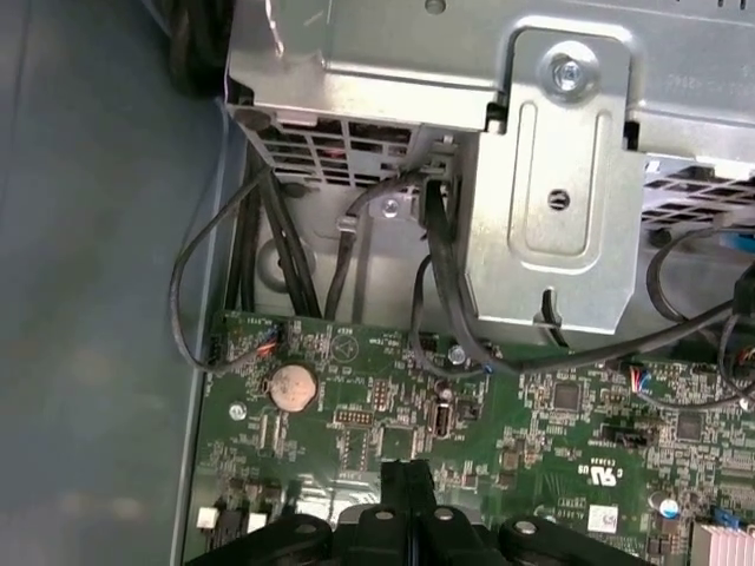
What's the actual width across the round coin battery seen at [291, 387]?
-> 20 mm
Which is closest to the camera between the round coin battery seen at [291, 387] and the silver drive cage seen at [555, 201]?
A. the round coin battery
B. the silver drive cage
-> B.
